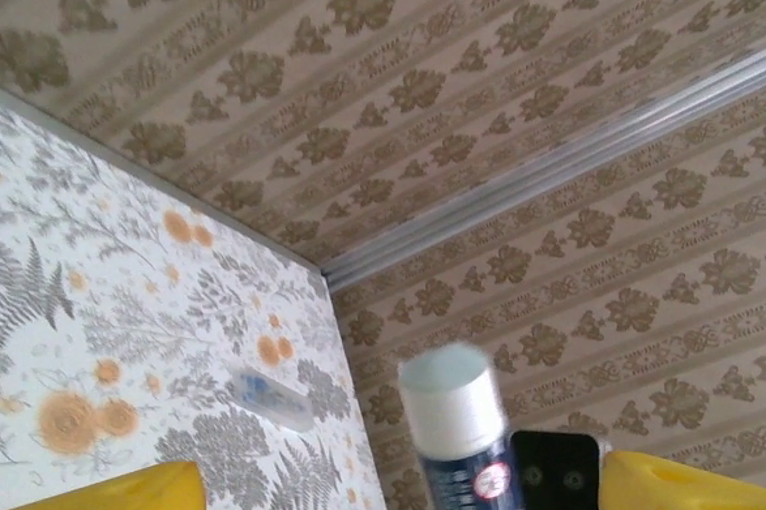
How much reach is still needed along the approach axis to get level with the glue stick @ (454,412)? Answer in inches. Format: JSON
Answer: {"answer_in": 1.0}
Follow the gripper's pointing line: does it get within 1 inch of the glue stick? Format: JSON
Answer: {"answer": true}
